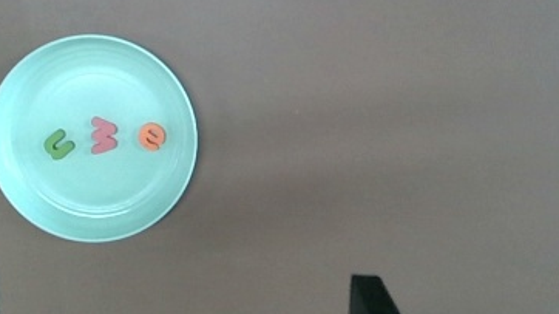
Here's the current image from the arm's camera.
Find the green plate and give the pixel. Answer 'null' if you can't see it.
x=93, y=197

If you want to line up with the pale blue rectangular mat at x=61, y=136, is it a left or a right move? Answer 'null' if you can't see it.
null

